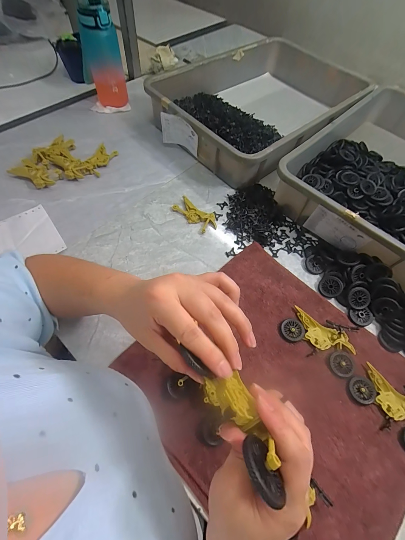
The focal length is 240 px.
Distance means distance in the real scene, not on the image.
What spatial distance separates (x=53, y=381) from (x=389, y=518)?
0.421 m

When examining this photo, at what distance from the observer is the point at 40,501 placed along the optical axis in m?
0.163

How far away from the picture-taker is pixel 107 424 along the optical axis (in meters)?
0.239

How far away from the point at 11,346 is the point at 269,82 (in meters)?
0.965

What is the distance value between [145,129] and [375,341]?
0.727 meters

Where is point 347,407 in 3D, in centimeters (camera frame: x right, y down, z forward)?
(20.7, 19.7, 34.9)

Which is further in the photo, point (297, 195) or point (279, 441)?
point (297, 195)

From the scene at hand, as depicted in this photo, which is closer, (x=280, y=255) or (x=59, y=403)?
(x=59, y=403)

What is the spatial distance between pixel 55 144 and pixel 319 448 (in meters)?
0.776

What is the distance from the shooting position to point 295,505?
0.154 metres

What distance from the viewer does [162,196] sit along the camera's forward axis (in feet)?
1.759

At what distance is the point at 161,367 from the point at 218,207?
34.2cm

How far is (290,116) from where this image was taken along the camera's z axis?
715mm

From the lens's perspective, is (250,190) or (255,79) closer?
(250,190)

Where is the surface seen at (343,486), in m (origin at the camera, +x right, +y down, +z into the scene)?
(0.178, 0.273, 0.307)

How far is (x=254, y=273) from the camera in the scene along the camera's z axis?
17.77 inches

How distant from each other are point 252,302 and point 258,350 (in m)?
0.079

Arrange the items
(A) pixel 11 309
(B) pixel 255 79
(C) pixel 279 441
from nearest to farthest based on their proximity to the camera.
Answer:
1. (C) pixel 279 441
2. (A) pixel 11 309
3. (B) pixel 255 79

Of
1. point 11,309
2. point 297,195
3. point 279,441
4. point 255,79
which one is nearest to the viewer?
point 279,441

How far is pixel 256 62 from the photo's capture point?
75.5cm

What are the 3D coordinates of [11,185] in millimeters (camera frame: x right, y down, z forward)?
(-419, -185, 535)

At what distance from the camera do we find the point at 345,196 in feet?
1.732

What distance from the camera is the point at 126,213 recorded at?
1.657 ft
